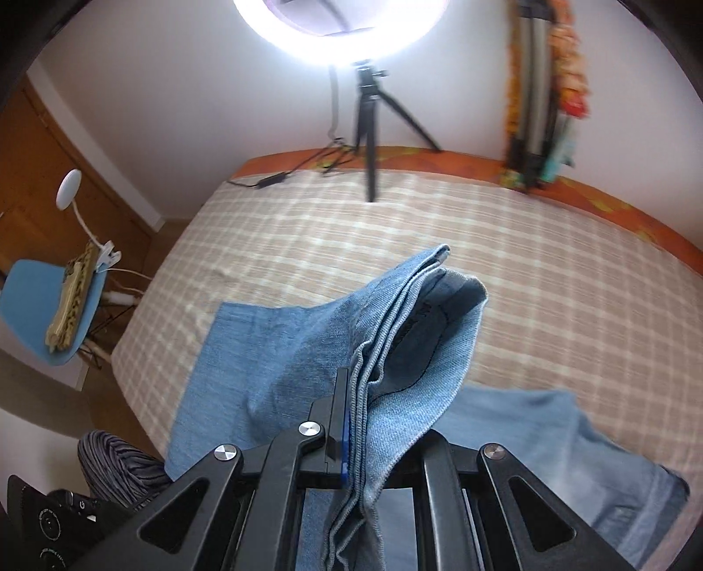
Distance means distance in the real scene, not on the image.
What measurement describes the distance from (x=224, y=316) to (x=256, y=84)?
414mm

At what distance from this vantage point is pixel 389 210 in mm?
363

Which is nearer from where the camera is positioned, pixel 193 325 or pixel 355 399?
pixel 355 399

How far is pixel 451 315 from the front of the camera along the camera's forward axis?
116 millimetres

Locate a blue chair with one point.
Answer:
(38, 308)

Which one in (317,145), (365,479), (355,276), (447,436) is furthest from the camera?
(317,145)

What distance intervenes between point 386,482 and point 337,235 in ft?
1.098

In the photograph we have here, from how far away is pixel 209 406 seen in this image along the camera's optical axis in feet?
0.981

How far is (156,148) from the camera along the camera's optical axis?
62.7cm

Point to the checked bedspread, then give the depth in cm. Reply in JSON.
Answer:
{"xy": [550, 280], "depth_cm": 25.4}

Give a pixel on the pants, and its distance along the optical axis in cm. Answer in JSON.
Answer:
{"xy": [280, 352], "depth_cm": 30.0}

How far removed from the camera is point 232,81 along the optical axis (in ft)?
1.160

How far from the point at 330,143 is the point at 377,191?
167 millimetres

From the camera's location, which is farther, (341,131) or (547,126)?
(341,131)

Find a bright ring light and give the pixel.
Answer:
(338, 30)

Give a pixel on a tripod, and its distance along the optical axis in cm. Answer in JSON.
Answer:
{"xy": [368, 132], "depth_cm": 33.9}

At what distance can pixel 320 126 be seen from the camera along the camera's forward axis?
0.418m

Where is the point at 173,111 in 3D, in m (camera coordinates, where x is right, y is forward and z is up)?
(-0.452, 0.451, 0.483)

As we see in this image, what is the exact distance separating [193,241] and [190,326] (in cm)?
21.0

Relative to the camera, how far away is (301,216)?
0.410m

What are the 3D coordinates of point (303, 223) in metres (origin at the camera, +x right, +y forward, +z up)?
(-0.075, 0.401, 0.120)

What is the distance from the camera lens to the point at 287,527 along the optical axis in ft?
0.140
